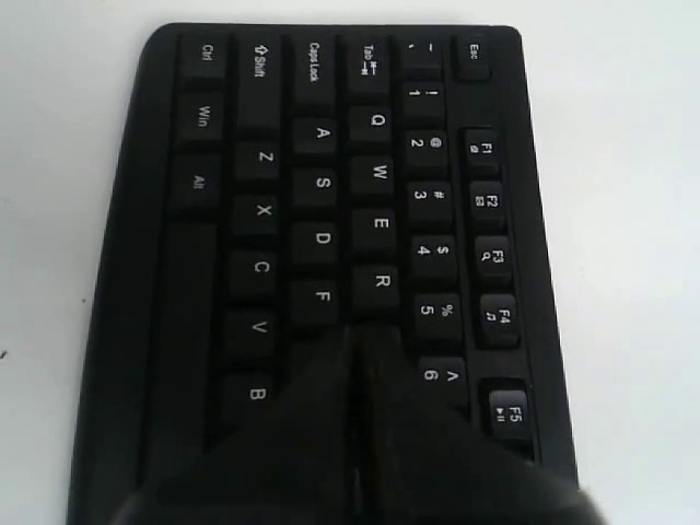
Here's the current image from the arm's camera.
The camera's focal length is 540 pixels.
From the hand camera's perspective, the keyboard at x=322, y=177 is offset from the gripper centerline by three centimetres up.
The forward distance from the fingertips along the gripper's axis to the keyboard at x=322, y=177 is seven centimetres.
